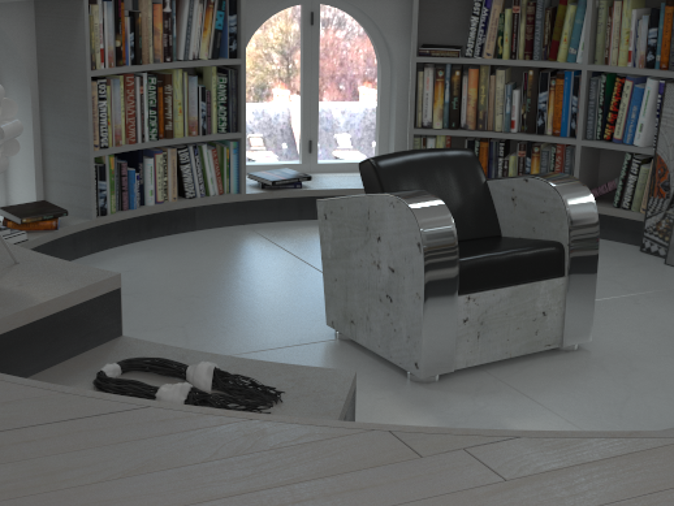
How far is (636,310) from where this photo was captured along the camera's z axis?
197 inches

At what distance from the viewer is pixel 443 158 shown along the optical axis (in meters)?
4.67

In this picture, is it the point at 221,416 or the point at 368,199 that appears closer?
the point at 221,416

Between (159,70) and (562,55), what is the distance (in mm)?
2110

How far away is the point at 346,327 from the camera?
4495 mm

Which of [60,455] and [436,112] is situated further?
[436,112]

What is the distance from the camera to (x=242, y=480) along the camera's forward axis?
190 centimetres

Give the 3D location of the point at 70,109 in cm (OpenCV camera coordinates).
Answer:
(-130, -70, 556)

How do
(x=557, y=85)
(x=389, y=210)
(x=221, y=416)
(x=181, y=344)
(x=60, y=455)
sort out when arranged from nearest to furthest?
1. (x=60, y=455)
2. (x=221, y=416)
3. (x=389, y=210)
4. (x=181, y=344)
5. (x=557, y=85)

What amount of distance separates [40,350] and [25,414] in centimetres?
67

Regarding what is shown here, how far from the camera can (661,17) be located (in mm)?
5779

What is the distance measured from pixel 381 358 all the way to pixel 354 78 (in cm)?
2949

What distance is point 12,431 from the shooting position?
2060 mm

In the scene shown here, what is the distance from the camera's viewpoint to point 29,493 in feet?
6.02

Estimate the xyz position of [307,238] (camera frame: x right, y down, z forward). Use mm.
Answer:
(-155, -75, 6041)

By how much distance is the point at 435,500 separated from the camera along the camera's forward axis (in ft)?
6.09

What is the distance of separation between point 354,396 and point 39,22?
3.42 m

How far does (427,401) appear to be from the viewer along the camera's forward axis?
4.00 m

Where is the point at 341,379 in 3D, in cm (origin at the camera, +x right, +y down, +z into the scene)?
(1, 31, 280)

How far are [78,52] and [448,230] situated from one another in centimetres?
231

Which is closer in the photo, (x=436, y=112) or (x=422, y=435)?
(x=422, y=435)

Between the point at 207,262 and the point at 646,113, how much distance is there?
2320 mm

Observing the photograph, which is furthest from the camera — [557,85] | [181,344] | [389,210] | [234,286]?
[557,85]
